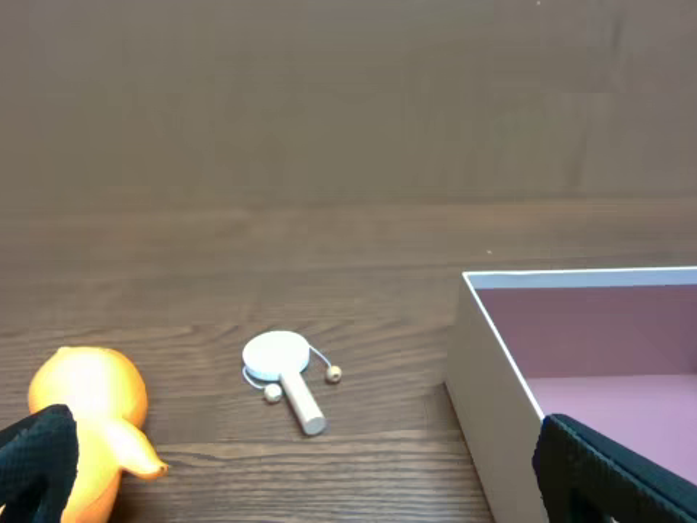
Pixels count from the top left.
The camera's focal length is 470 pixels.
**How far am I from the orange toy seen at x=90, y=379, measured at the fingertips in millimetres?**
210 mm

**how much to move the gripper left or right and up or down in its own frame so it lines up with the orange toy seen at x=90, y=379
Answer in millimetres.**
left 123 mm / down 102 mm

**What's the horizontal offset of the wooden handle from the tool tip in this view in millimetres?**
left 6 mm

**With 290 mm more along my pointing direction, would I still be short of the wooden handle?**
no

